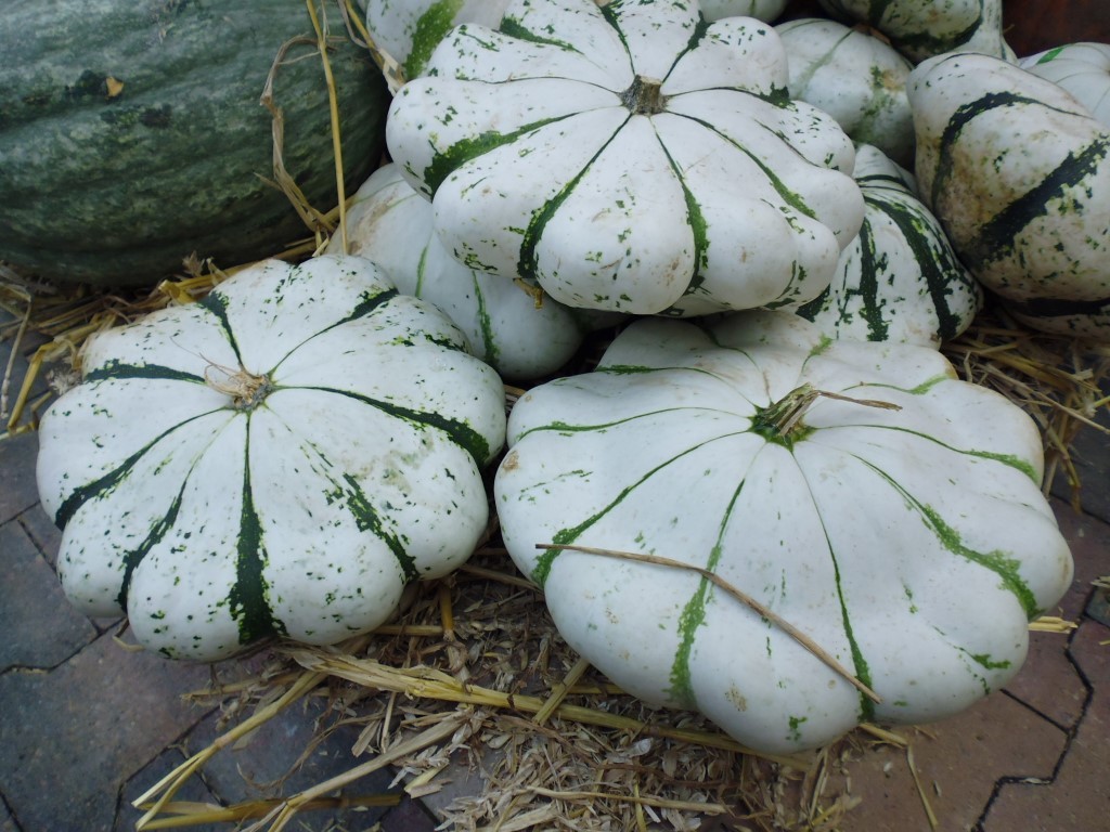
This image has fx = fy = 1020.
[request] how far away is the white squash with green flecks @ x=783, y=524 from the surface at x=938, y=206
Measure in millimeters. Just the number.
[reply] 253
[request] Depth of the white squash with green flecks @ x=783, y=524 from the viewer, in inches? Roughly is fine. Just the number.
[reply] 16
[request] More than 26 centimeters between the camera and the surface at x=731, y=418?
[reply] Yes
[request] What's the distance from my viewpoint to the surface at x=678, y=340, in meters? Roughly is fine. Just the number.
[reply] 0.51
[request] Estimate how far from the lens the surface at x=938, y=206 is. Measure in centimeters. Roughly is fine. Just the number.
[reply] 57
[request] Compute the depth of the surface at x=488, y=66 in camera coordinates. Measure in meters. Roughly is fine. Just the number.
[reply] 0.48
